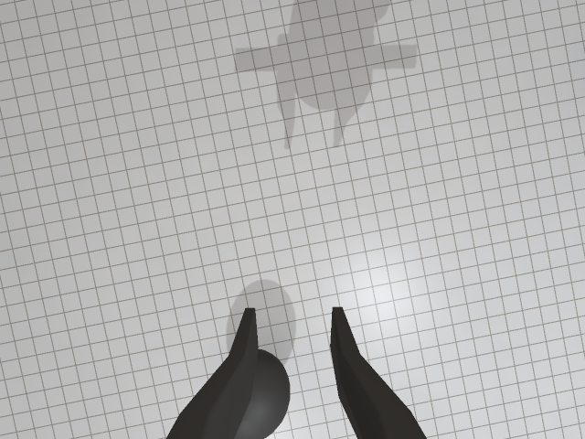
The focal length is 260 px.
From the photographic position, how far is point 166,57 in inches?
8.41

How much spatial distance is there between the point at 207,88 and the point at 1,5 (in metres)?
0.178

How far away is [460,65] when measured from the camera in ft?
0.708

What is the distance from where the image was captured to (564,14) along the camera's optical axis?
21.6 centimetres

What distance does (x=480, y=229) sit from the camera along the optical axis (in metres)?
0.219

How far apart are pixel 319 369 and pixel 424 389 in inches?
3.55

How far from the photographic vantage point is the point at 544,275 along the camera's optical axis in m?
0.220

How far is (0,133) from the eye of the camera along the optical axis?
214 millimetres

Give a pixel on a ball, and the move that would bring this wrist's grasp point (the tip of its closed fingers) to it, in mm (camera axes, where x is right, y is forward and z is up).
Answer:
[266,399], offset (-17, 51, -66)

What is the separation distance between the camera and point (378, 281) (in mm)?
219

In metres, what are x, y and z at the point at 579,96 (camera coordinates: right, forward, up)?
(0.237, 0.217, 0.102)

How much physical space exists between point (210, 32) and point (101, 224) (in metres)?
0.181

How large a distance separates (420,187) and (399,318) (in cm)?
11.0

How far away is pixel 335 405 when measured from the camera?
220 millimetres

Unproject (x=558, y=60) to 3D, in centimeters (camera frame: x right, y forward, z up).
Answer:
(21.9, 21.6, 13.1)
